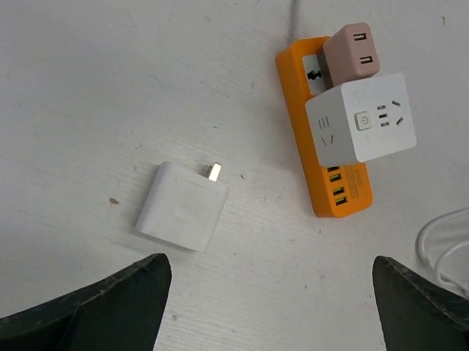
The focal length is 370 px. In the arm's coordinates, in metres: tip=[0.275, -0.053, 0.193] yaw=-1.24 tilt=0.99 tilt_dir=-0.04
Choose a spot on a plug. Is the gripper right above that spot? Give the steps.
Plug: at (361, 119)
Going straight down, the gripper lands at: (183, 247)
Gap right in the image ≈ 0.111 m
Gap up in the image ≈ 0.093 m
Image right, in the arm's axes = (cos(yaw), sin(yaw)) = (cos(-1.24), sin(-1.24)) = (0.325, -0.946)
Image up, in the arm's axes = (-sin(yaw), cos(yaw)) = (0.946, 0.325)
Move = gap right × image right + gap up × image up = 0.111 × (0.325, -0.946) + 0.093 × (0.946, 0.325) = (0.124, -0.075) m
New position = tip + move = (0.275, -0.053) + (0.124, -0.075) = (0.399, -0.128) m
Length of the move = √(0.124² + (-0.075)²) = 0.145 m
Lined up (within 0.02 m)? 0.145 ≥ 0.02, so no
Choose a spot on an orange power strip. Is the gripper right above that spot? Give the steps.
Orange power strip: at (340, 190)
Going straight down, the gripper lands at: (183, 247)
Gap right in the image ≈ 0.141 m
Gap up in the image ≈ 0.049 m
Image right, in the arm's axes = (cos(yaw), sin(yaw)) = (cos(-1.24), sin(-1.24)) = (0.325, -0.946)
Image up, in the arm's axes = (-sin(yaw), cos(yaw)) = (0.946, 0.325)
Move = gap right × image right + gap up × image up = 0.141 × (0.325, -0.946) + 0.049 × (0.946, 0.325) = (0.092, -0.117) m
New position = tip + move = (0.275, -0.053) + (0.092, -0.117) = (0.367, -0.170) m
Length of the move = √(0.092² + (-0.117)²) = 0.149 m
Lined up (within 0.02 m)? 0.149 ≥ 0.02, so no
